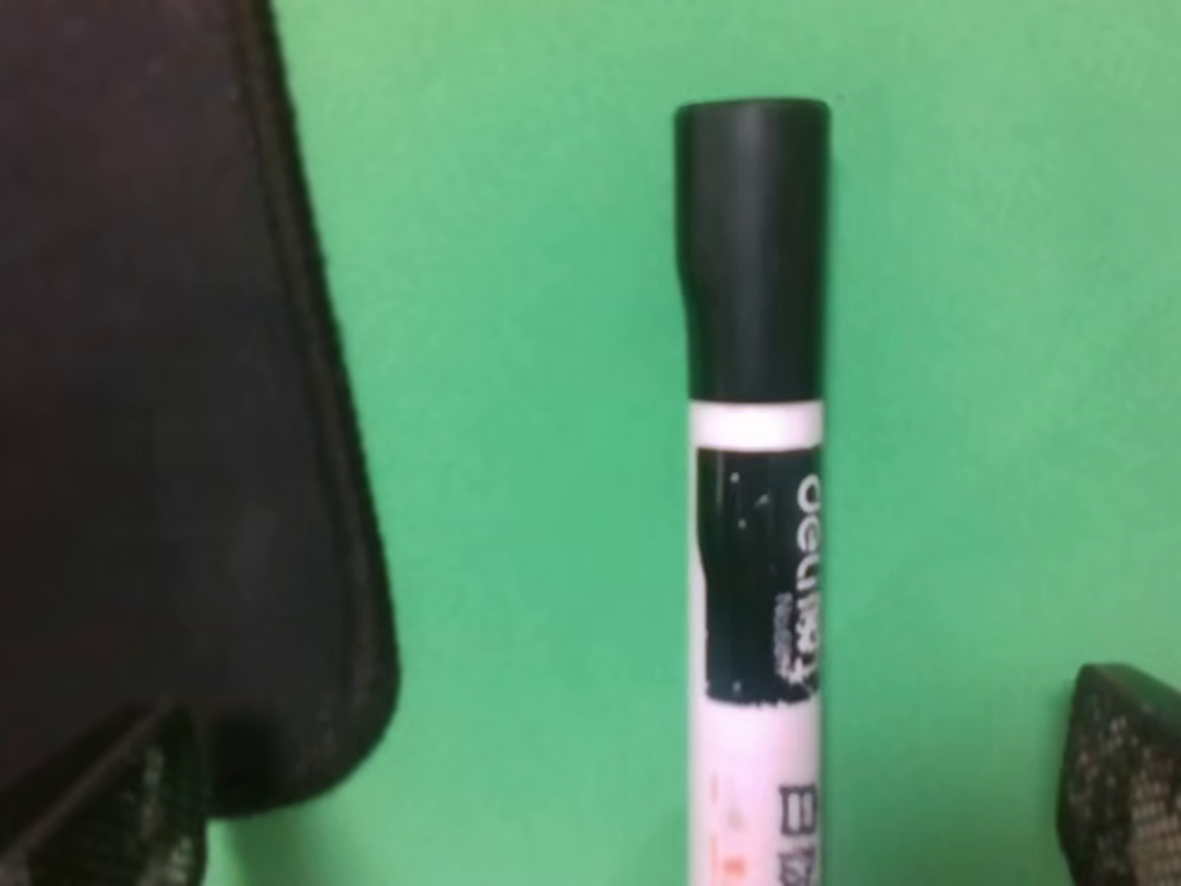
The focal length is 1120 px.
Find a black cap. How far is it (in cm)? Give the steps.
Pixel: (751, 157)
Endpoints: (751, 100), (751, 401)
Size in the image = 401 - 100 = 301 px
Real size ~ 3.2 cm
Distance = focal length * real size / size in the image = 1120 * 3.2 / 301 = 11.9 cm
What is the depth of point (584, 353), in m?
0.136
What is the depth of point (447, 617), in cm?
13.9
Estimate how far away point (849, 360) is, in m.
0.136
